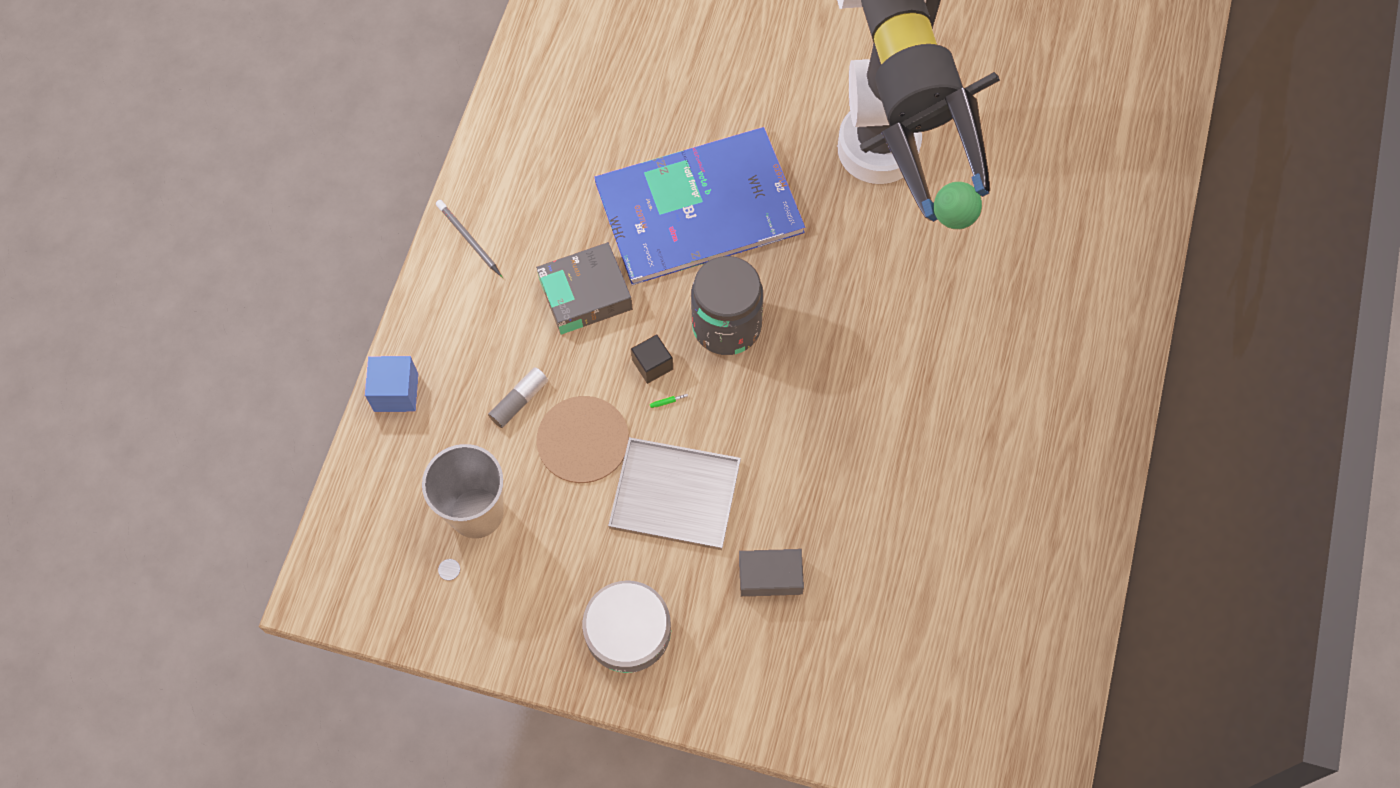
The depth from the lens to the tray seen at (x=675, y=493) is 1.55 m.
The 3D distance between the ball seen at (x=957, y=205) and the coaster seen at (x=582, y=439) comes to 0.51 m.
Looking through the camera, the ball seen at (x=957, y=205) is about 1.24 m away.
